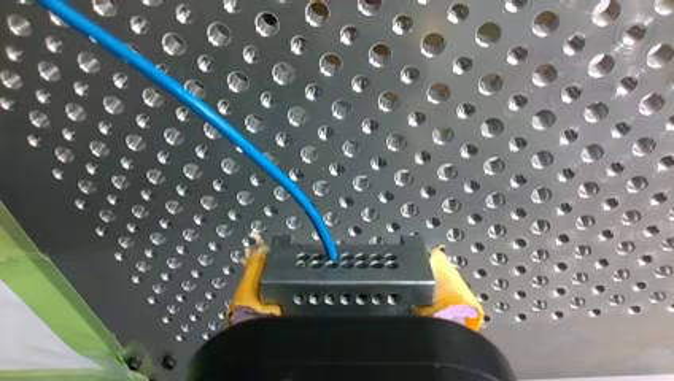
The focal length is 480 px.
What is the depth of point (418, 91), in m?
0.20
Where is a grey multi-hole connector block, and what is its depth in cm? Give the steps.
Location: (377, 281)
Opposite edges: (263, 275), (431, 275)
Size in the image = 431 − 263 = 168 px
True size ≈ 4.0 cm
Distance from the camera = focal length × true size / size in the image = 480 × 4.0 / 168 = 11.4 cm
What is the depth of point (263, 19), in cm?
18.2
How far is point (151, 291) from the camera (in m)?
0.30
